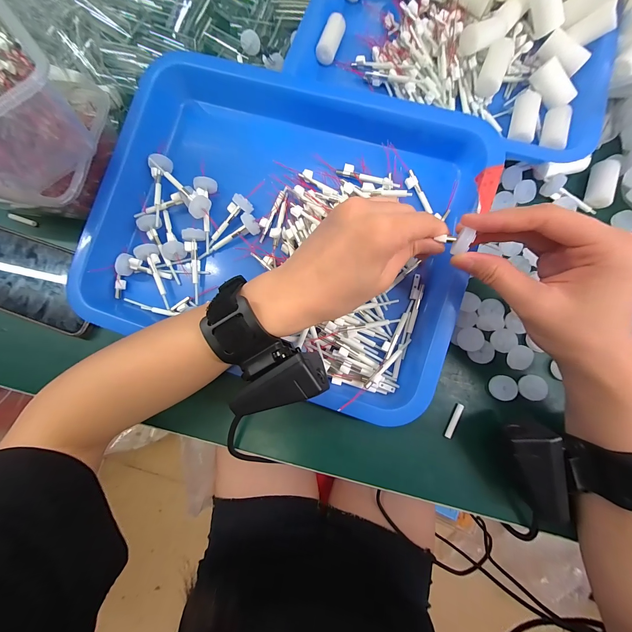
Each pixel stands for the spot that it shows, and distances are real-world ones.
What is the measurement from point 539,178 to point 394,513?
46.4cm

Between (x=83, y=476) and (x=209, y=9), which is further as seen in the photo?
(x=209, y=9)

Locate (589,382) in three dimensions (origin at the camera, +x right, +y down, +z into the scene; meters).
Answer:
(0.170, 0.042, 0.173)

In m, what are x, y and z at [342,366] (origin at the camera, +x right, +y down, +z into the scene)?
(0.024, 0.044, 0.245)

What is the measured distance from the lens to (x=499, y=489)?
23.3 centimetres

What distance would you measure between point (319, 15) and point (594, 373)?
1.288 feet

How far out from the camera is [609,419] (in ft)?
0.563

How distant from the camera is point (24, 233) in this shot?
28.5 cm

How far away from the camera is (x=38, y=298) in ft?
0.876

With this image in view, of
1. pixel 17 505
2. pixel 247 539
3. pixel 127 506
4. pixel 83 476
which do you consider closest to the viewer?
pixel 17 505

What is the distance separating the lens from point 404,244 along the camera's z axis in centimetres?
16.6

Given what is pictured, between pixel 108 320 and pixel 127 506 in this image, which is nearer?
pixel 108 320

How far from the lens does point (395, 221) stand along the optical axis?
155 millimetres

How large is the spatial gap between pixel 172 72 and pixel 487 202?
307 mm

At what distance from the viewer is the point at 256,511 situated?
407 mm

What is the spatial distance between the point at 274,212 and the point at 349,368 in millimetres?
162

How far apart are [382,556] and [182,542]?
843 millimetres

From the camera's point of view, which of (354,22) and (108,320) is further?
(354,22)

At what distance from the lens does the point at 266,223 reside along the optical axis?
265mm

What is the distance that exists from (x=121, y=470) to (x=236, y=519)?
2.395 feet

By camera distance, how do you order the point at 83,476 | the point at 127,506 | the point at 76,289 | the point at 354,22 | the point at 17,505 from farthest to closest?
the point at 127,506 → the point at 354,22 → the point at 76,289 → the point at 83,476 → the point at 17,505

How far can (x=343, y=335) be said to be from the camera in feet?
0.800

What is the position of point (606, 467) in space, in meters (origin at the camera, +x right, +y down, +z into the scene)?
(0.187, 0.098, 0.179)
